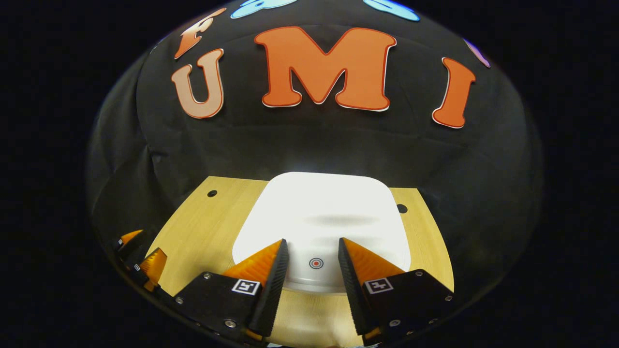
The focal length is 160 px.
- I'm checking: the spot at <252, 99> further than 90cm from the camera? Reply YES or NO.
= NO
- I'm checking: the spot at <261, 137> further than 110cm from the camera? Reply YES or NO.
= NO
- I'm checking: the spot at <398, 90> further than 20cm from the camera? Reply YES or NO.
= YES
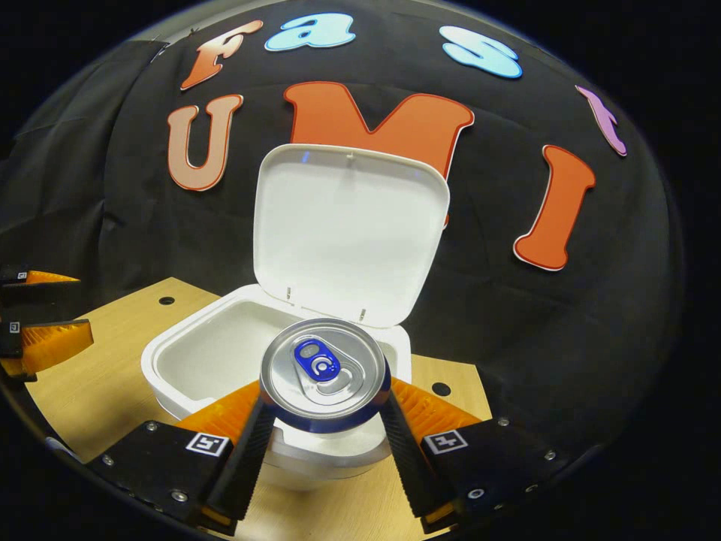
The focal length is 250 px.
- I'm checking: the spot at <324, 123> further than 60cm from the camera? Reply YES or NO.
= NO
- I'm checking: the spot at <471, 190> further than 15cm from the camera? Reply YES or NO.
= YES
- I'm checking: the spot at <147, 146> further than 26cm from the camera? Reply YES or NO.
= YES
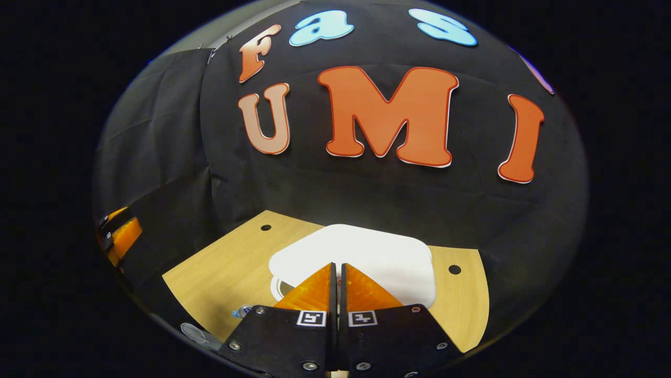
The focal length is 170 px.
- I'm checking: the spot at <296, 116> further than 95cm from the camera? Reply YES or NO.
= NO
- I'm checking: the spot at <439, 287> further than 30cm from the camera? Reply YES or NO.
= YES
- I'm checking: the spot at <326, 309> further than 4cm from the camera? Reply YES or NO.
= YES
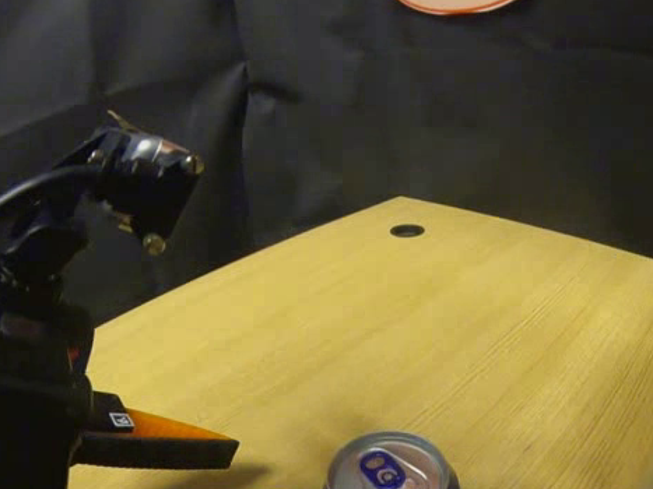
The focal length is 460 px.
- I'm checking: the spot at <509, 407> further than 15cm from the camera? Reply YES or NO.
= YES
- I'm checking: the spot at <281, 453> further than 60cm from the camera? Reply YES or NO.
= NO
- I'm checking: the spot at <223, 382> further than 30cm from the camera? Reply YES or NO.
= YES
